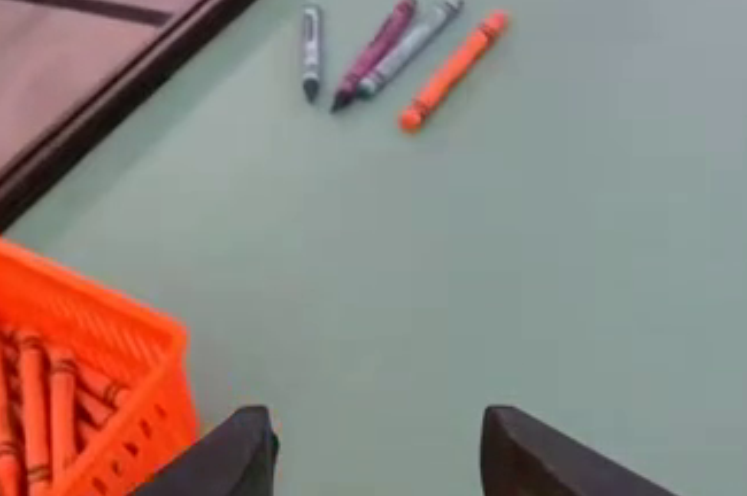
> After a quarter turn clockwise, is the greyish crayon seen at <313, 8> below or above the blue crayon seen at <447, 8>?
Above.
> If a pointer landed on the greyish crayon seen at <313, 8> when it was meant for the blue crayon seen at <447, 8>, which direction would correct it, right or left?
Right.
